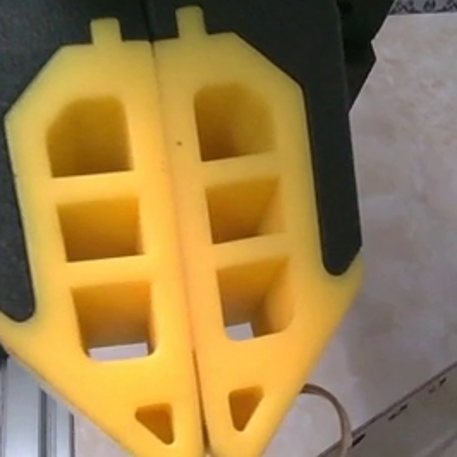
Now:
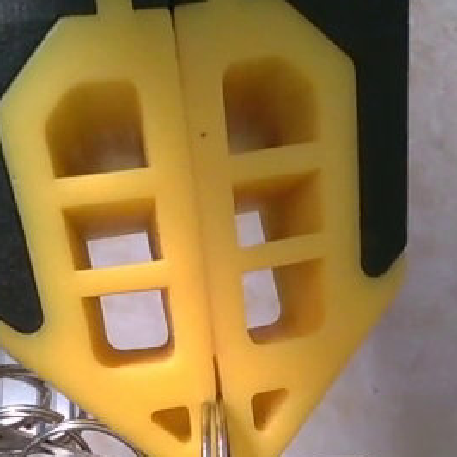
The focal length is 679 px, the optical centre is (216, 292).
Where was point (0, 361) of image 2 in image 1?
[2, 431]
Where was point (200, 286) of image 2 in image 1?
moved
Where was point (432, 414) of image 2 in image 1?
out of view
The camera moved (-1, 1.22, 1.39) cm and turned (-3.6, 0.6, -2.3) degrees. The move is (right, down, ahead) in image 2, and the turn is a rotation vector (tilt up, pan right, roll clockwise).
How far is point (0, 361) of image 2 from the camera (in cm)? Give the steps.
Match in image 1: (2, 431)
Lens distortion: small
Corrected for the turn = (2, 431) rotated by (3.6, -0.6, 2.3) degrees = (-8, 379)
Disparity in y = 379 − 361 = 18 px
Pixels from centre = 379 − 292 = 87 px
Depth = (focal length × move down − pixels from centre × move ahead) / disparity = (679 × 1.22 − 87 × 1.39) / 18 = (828.38 − 120.93) / 18 = 707.45 / 18 = 39.3 cm
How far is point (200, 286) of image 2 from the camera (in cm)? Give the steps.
Match in image 1: it moved, so can't triangulate
Estimated depth ≈ 8.1 cm
